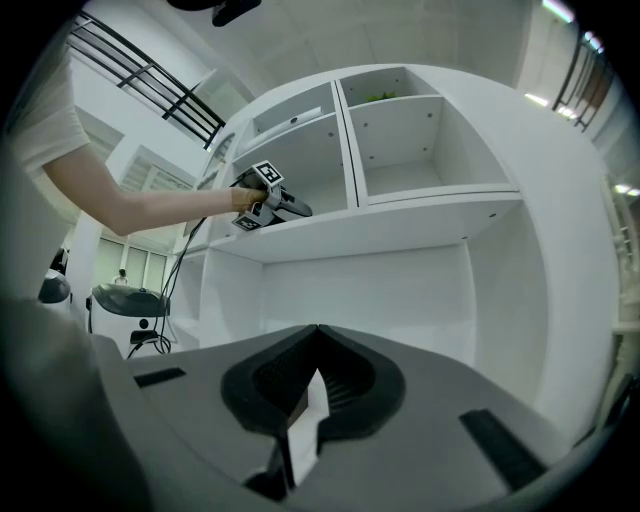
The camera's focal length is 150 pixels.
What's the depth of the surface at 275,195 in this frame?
30.7 centimeters.
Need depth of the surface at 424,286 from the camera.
35.6 centimeters.
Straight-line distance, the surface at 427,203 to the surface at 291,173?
48.9 centimeters.
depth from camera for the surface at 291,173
52.8 centimeters.
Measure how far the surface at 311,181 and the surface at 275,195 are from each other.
31.8 centimeters.
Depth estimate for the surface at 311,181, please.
57.2 centimeters.
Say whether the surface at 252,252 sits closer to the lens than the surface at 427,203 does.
No.
